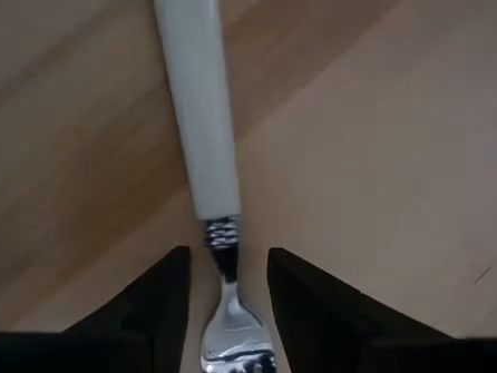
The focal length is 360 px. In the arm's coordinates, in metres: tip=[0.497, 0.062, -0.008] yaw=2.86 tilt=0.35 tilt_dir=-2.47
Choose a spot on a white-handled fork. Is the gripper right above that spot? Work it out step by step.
White-handled fork: pixel (204, 133)
Where the gripper would land: (233, 266)
Error right in the image ~ -0.010 m
Error up in the image ~ 0.039 m
Image right, in the arm's axes = (cos(yaw), sin(yaw)) = (cos(2.86), sin(2.86)) = (-0.961, 0.278)
Image up, in the arm's axes = (-sin(yaw), cos(yaw)) = (-0.278, -0.961)
Move = error right * image right + error up * image up = -0.010 * (-0.961, 0.278) + 0.039 * (-0.278, -0.961) = (-0.001, -0.040) m
Goal = tip + move = (0.497, 0.062) + (-0.001, -0.040) = (0.496, 0.022) m
Length of the move = sqrt((-0.001)**2 + (-0.040)**2) = 0.040 m
Lined up (within 0.02 m)? 0.040 >= 0.02, so no
